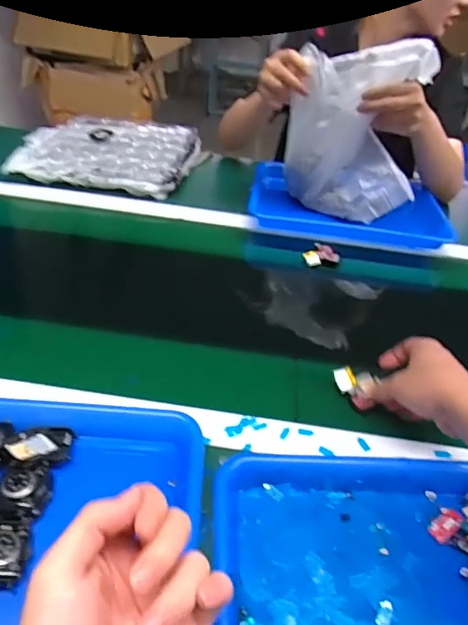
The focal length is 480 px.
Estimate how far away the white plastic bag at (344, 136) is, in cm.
75.8
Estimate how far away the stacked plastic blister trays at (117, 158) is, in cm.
96.2
